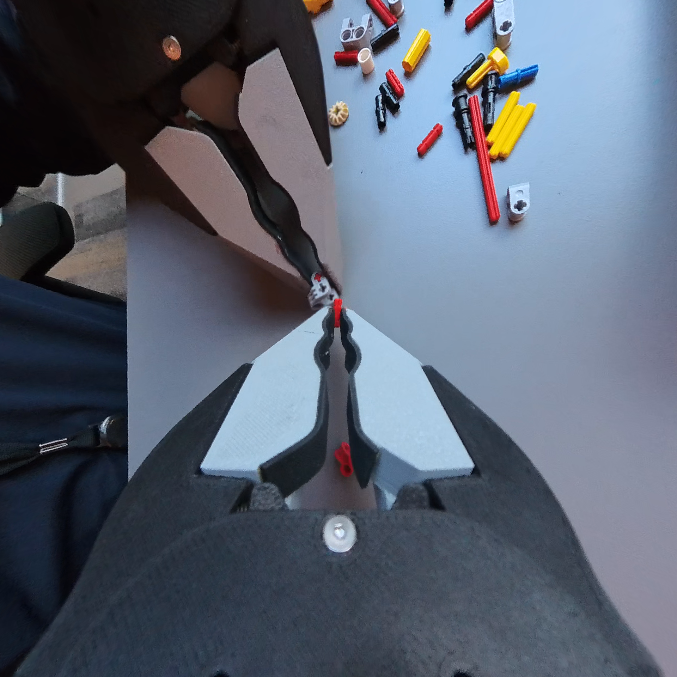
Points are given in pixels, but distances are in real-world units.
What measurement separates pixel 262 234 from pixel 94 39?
7.8 centimetres

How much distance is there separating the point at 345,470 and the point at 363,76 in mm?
229

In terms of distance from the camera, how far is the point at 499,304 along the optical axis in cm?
13.8

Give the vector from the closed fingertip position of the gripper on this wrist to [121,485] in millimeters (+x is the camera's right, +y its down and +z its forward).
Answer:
(-190, 143, 96)

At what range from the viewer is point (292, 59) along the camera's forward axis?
0.103m

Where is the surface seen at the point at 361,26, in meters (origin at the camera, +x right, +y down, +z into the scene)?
(0.013, -0.174, 0.158)

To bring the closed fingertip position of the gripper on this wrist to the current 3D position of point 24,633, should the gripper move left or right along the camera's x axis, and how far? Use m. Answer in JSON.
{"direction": "left", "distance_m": 0.219}

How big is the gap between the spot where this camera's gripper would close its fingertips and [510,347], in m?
0.086

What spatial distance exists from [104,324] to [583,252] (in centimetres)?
36.9

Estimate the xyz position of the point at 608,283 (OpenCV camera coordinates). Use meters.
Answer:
(0.116, -0.024, 0.122)

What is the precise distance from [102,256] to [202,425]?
5.978 ft

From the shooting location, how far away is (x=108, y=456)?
246 mm

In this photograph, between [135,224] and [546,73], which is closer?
[546,73]

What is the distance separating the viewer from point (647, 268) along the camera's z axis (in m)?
0.117

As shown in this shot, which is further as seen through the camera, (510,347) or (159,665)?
(510,347)

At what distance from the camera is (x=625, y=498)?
0.388 ft

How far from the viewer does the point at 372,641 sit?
1.53 inches

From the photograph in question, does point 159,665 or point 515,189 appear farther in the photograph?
point 515,189

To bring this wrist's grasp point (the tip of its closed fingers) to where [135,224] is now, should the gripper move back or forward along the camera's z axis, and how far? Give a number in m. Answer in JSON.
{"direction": "forward", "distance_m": 0.093}

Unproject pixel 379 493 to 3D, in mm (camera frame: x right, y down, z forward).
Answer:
(22, 84, 155)

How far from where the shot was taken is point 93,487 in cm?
23.6

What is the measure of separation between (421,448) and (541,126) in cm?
15.8

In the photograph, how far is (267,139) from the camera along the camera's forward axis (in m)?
0.116

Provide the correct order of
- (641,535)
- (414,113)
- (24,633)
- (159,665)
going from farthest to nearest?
(24,633) > (414,113) > (641,535) > (159,665)

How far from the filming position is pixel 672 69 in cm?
11.5

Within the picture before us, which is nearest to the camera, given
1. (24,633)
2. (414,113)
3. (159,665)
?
(159,665)

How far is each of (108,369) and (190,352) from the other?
11.4 centimetres
